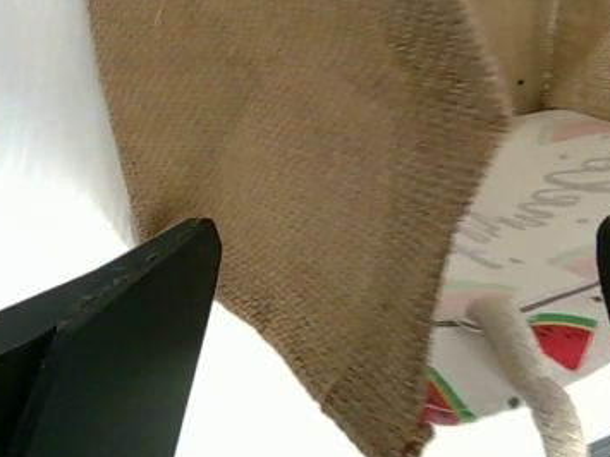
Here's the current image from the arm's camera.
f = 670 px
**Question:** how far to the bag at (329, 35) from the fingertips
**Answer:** 4.7 cm.

